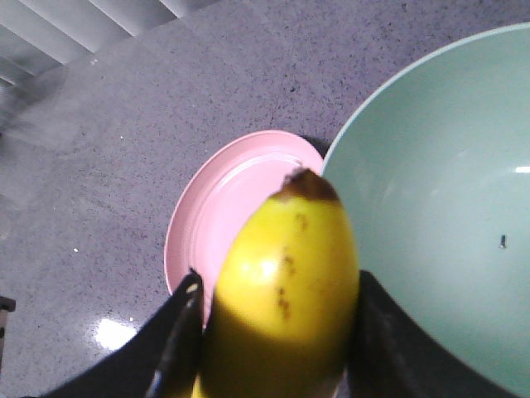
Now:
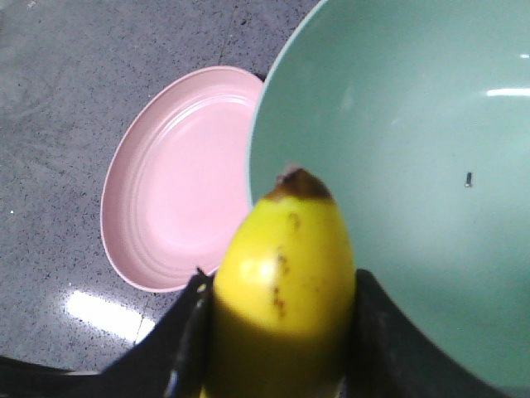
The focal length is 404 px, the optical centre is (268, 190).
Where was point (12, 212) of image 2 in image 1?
[75, 250]
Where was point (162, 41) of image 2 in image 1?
[217, 102]
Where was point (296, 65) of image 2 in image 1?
[350, 141]
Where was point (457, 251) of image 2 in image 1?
[494, 305]
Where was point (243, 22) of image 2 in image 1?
[292, 90]
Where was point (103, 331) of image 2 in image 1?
hidden
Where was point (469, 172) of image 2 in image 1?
[504, 235]
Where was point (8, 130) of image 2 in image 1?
[72, 175]
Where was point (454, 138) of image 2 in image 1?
[488, 203]
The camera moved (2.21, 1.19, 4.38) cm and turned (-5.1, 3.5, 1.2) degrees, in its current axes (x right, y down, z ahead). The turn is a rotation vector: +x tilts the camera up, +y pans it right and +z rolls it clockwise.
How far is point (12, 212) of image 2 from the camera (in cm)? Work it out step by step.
Match in image 1: (75, 250)
Lens distortion: small
Without the rotation = (75, 250) rotated by (5.1, -3.5, -1.2) degrees = (47, 219)
Shift in x = 47 − 12 = 35 px
Pixels from centre = 47 − 268 = -221 px
Depth = (focal length × move right − pixels from centre × move ahead) / shift = (404 × 2.21 − (-221) × 4.38) / 35 = (892.84 − (-967.98)) / 35 = 1860.82 / 35 = 53.2 cm
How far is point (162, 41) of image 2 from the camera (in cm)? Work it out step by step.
Match in image 1: (217, 102)
Lens distortion: small
Without the rotation = (217, 102) rotated by (5.1, -3.5, -1.2) degrees = (188, 64)
Shift in x = 188 − 162 = 26 px
Pixels from centre = 188 − 268 = -80 px
Depth = (focal length × move right − pixels from centre × move ahead) / shift = (404 × 2.21 − (-80) × 4.38) / 26 = (892.84 − (-350.4)) / 26 = 1243.24 / 26 = 47.8 cm
